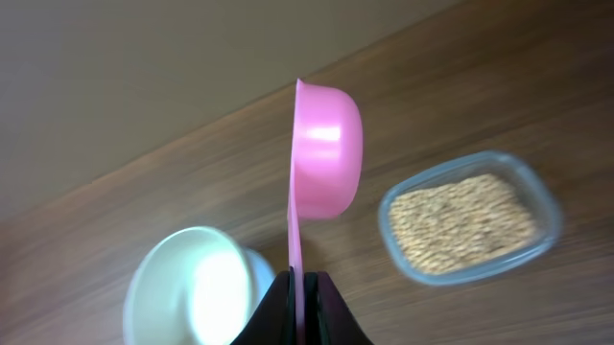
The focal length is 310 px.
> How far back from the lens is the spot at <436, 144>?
43.6 cm
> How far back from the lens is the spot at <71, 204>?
65.0 cm
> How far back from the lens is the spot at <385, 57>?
52.9 cm
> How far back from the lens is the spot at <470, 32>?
49.2 cm
